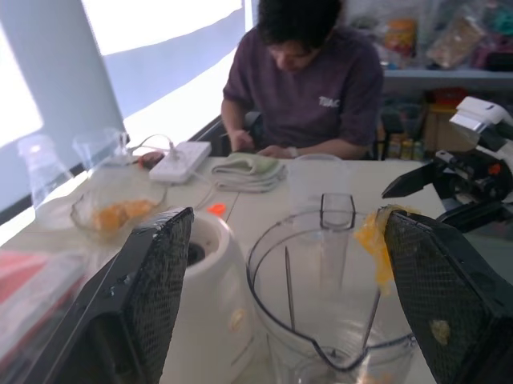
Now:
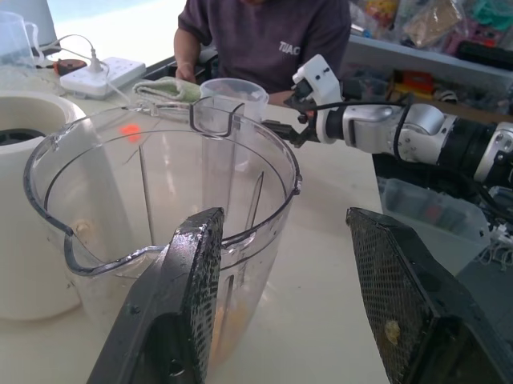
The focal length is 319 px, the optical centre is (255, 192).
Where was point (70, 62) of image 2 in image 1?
[150, 155]
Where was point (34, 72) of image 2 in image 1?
[125, 169]
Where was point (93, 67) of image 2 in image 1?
[171, 157]
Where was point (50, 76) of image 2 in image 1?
[137, 171]
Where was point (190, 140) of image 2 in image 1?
[322, 236]
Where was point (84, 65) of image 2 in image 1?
[162, 156]
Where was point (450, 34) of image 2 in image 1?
[476, 50]
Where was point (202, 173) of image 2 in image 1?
[332, 258]
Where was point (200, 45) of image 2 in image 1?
[245, 110]
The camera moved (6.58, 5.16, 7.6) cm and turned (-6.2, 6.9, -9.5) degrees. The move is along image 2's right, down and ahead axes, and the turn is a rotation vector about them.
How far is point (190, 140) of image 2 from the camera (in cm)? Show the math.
In image 1: (322, 236)
Lens distortion: small
With the camera's turn undone = (322, 236) rotated by (6.2, -6.9, 9.5) degrees = (277, 208)
Disparity in x = 277 - 190 = 87 px
Pixels from centre = 277 - 255 = 22 px
Depth = (focal length * move right - pixels from centre * move ahead) / disparity = (319 * 6.58 - 22 * 7.6) / 87 = (2099.02 - 167.2) / 87 = 1931.82 / 87 = 22.2 cm
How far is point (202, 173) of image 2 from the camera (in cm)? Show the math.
In image 1: (332, 258)
Lens distortion: small
With the camera's turn undone = (332, 258) rotated by (6.2, -6.9, 9.5) degrees = (283, 230)
Disparity in x = 283 - 202 = 81 px
Pixels from centre = 283 - 255 = 28 px
Depth = (focal length * move right - pixels from centre * move ahead) / disparity = (319 * 6.58 - 28 * 7.6) / 81 = (2099.02 - 212.8) / 81 = 1886.22 / 81 = 23.3 cm
